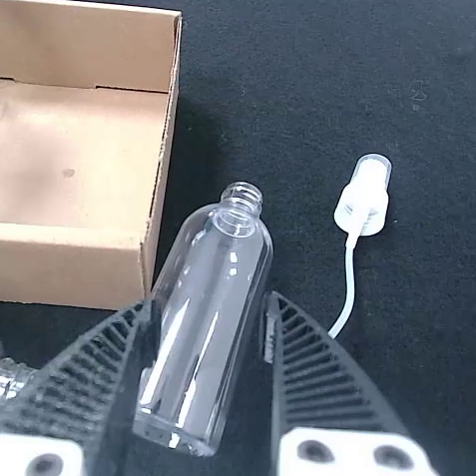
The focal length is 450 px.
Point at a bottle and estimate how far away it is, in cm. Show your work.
Position in the image: (210, 285)
Edges: (163, 444), (240, 183)
Size in pixels = √((240 − 163)² + (444 − 183)²) = 272 px
True size ≈ 11.0 cm
Distance = focal length × true size ÷ size in pixels = 450 × 11.0 ÷ 272 = 18.2 cm
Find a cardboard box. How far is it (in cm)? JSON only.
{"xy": [50, 217], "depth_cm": 22.5}
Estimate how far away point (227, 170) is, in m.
0.25
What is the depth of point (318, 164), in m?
0.25
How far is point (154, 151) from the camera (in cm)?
24.9
